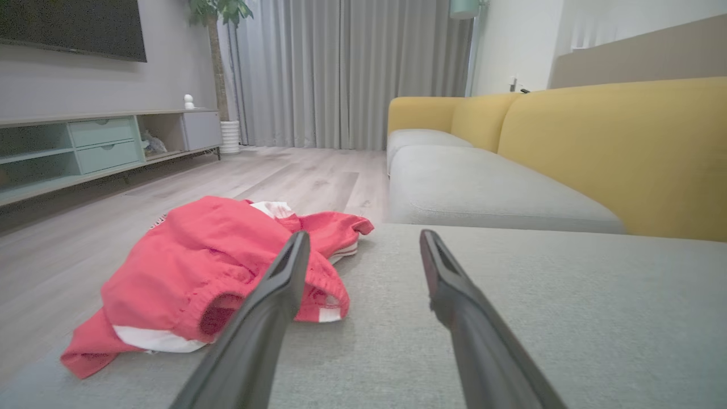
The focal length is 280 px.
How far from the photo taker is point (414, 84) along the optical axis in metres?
3.543

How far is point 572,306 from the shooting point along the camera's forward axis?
10.84 inches

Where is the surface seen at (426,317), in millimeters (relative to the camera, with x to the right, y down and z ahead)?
(60, 97, 263)

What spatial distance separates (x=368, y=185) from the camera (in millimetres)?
2143

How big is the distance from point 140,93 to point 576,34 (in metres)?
3.188

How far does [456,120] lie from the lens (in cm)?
258.4

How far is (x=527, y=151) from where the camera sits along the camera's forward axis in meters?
1.281

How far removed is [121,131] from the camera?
174.8 cm

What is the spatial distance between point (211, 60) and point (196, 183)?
1.922 meters

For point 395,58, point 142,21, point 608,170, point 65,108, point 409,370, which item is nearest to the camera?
point 409,370

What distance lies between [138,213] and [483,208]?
1.740m

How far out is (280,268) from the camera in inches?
3.48

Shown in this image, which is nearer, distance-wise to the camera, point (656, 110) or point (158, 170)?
point (656, 110)

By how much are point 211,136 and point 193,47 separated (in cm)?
104.4

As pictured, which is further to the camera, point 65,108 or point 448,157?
point 65,108

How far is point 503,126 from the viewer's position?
1.576 meters

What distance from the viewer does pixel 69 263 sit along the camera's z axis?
3.341 feet

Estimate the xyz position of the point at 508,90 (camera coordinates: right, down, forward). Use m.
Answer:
(1.189, -1.035, 2.244)

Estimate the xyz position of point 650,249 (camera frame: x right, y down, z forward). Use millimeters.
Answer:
(440, 50, 405)

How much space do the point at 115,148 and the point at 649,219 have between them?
101.25 inches

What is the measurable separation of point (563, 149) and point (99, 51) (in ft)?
9.102

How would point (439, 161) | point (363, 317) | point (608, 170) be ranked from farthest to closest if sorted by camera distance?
point (439, 161) → point (608, 170) → point (363, 317)

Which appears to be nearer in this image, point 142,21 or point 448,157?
point 448,157
